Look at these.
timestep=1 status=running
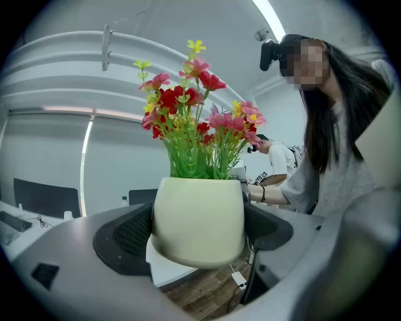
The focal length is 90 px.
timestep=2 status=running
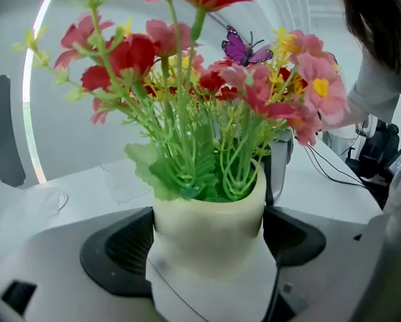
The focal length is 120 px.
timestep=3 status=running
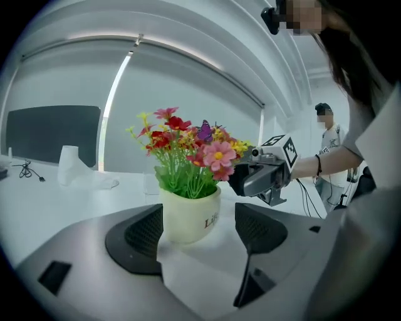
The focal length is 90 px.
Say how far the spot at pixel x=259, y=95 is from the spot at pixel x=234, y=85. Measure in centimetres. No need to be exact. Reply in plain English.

approx 46 centimeters

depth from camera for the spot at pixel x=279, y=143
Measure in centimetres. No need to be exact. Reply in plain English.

The camera is 16 centimeters from the spot at pixel x=279, y=143.

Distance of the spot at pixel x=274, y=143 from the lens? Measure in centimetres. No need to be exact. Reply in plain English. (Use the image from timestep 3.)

It's roughly 17 centimeters from the lens.

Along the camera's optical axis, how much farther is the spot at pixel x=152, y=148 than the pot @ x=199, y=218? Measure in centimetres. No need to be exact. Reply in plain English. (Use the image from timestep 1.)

94 centimeters, approximately.

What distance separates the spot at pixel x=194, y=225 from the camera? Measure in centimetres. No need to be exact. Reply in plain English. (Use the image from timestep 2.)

Roughly 7 centimeters.

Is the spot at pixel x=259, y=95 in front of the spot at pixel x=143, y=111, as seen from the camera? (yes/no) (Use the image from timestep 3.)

No.

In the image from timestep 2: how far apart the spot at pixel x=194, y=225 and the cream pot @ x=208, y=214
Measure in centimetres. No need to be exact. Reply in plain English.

It's about 1 centimeter.

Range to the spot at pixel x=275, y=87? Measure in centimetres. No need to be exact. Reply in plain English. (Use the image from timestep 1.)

About 148 centimeters from the camera.

